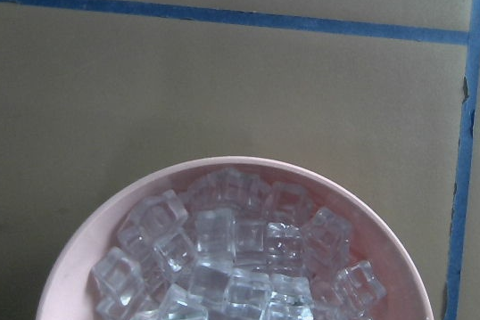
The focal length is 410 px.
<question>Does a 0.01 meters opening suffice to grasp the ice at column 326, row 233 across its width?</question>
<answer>No.</answer>
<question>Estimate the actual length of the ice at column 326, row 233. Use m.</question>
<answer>0.040 meters.</answer>
